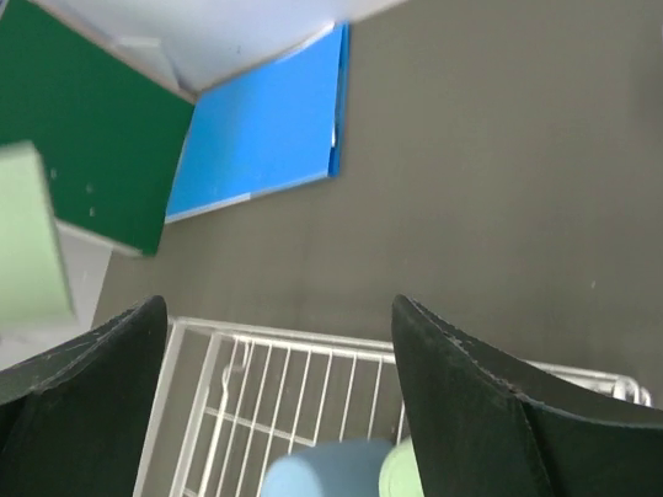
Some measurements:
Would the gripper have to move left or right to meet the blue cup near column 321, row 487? right
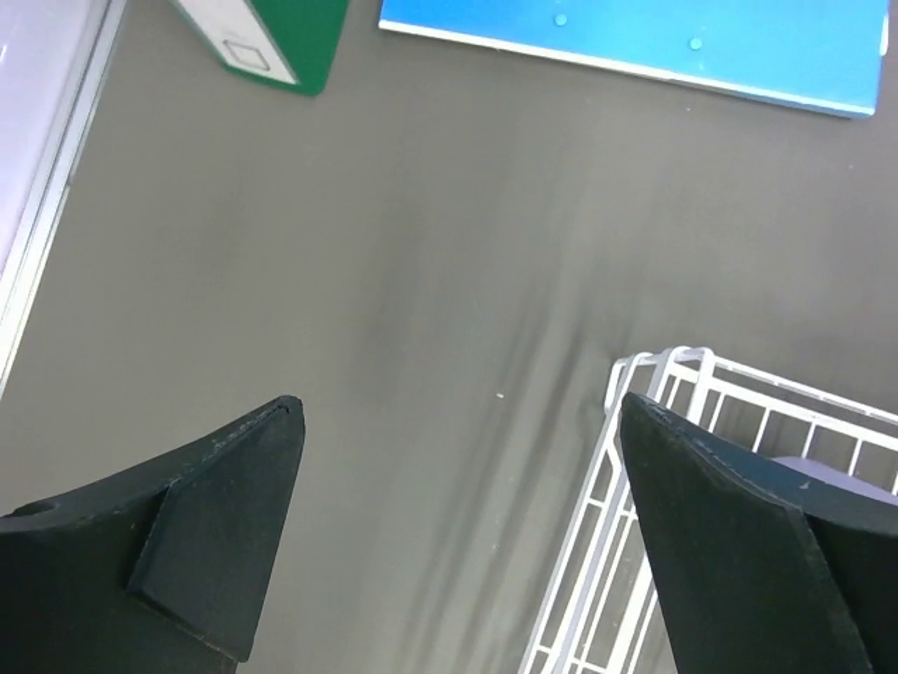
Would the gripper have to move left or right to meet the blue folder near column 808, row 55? right
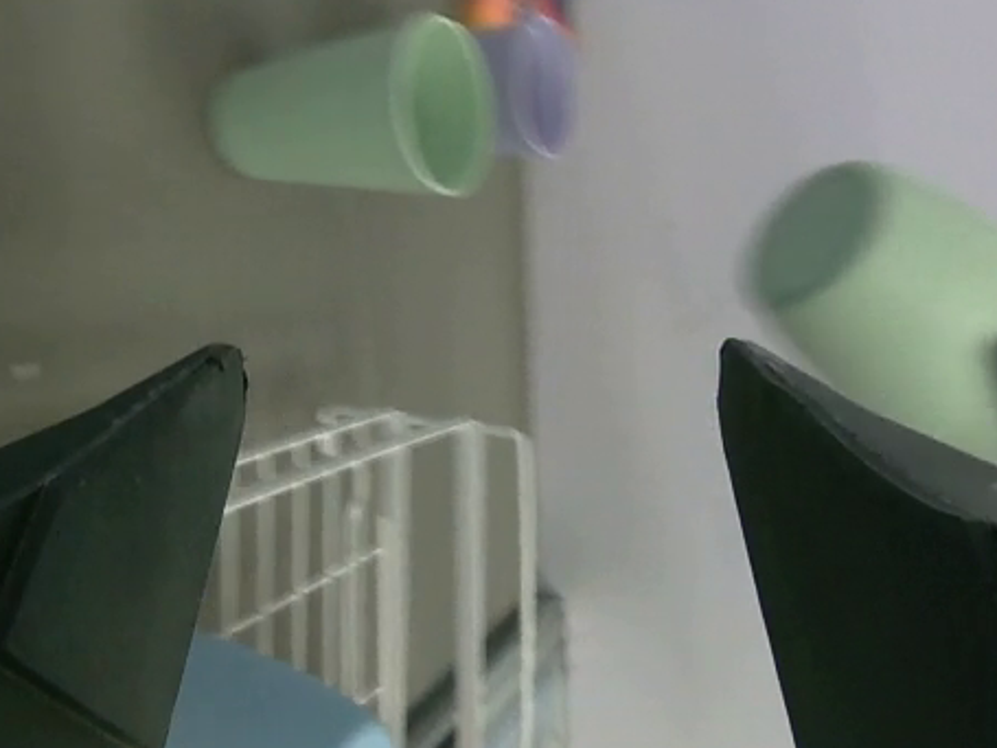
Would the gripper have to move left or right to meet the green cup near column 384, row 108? left
